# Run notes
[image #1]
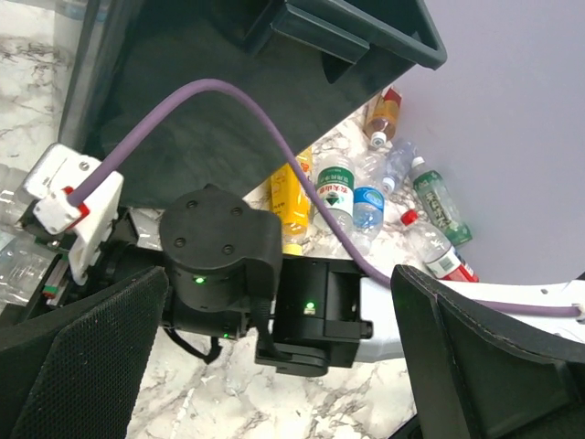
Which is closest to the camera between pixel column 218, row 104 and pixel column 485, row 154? Looks like pixel column 218, row 104.
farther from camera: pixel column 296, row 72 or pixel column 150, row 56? Probably pixel column 296, row 72.
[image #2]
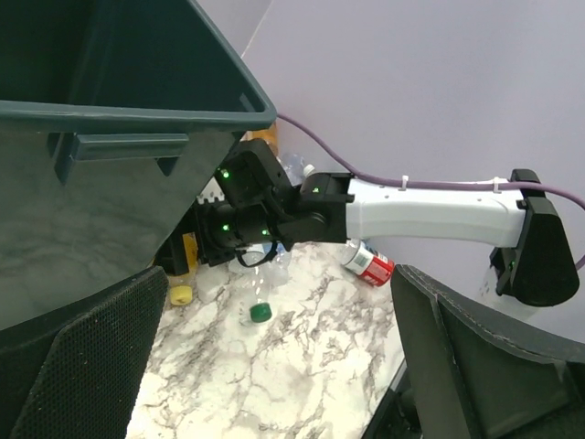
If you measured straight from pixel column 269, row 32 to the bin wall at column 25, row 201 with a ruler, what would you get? Best guess: 0.801m.
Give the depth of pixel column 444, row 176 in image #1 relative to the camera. The depth is 0.904m.
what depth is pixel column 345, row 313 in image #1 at It's 0.280m away.
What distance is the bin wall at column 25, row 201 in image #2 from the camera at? The bin wall at column 25, row 201 in image #2 sits about 0.257m away.
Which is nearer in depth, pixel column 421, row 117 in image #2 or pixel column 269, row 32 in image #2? The closer one is pixel column 421, row 117 in image #2.
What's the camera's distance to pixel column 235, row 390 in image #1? It's about 0.456m away.
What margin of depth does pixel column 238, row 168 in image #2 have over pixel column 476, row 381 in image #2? I'd say 0.358m.
